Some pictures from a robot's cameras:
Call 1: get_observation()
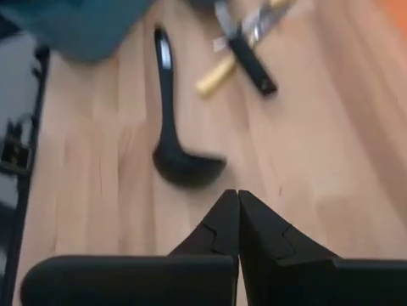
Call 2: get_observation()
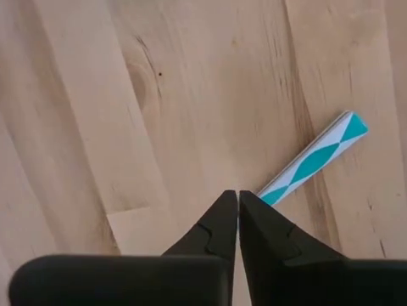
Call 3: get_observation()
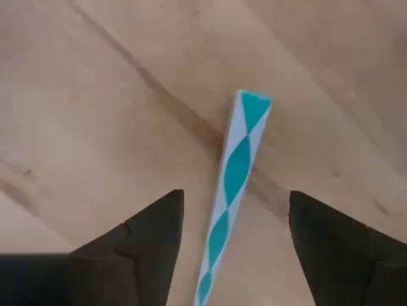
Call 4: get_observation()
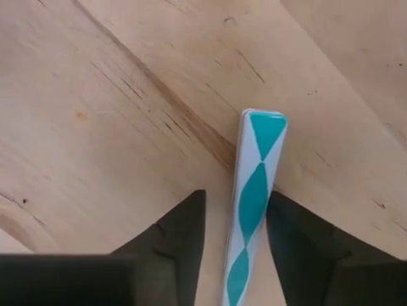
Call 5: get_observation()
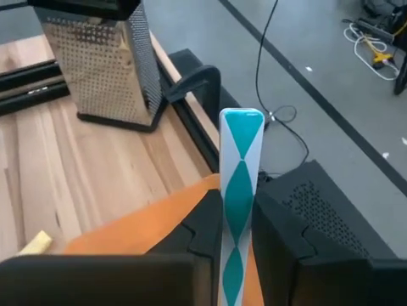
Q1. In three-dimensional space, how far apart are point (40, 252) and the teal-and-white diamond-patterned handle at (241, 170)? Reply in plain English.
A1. Somewhere around 12.5 inches.

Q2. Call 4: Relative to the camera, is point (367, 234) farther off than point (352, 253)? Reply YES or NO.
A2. YES

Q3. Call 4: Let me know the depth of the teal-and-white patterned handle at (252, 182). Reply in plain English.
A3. About 3.7 inches from the camera.

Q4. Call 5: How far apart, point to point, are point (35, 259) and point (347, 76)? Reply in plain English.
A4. 79.7 inches

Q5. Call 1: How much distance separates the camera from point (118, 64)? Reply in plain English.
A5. It's about 18.4 inches away.

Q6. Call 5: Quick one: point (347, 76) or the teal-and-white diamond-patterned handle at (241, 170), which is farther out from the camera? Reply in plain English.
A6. Point (347, 76).

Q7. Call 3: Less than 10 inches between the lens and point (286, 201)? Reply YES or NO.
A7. YES

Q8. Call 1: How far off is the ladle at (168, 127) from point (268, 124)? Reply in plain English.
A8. About 5.1 inches apart.

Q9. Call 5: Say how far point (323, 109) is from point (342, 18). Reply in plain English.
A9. Around 41.2 inches.

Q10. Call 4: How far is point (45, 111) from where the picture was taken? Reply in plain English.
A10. Roughly 4.1 inches.

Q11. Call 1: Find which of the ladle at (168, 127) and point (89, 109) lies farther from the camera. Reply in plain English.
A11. Point (89, 109), it's more distant.

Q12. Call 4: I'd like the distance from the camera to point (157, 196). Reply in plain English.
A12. Approximately 4.4 inches.

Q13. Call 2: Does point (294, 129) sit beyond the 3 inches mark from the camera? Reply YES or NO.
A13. YES

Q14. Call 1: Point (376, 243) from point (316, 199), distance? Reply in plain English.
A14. Roughly 2.6 inches.

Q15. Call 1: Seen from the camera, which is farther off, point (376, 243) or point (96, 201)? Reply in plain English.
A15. Point (96, 201), by depth.

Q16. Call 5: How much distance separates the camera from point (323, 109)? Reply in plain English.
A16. The depth is 62.6 inches.

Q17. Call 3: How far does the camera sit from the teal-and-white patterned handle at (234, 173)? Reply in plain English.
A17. Depth: 4.6 inches.

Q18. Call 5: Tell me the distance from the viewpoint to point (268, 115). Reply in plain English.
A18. Around 61.6 inches.

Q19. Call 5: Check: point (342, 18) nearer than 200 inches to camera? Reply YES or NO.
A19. YES

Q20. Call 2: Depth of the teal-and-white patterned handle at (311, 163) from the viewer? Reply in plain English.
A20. I'd say 5.8 inches.

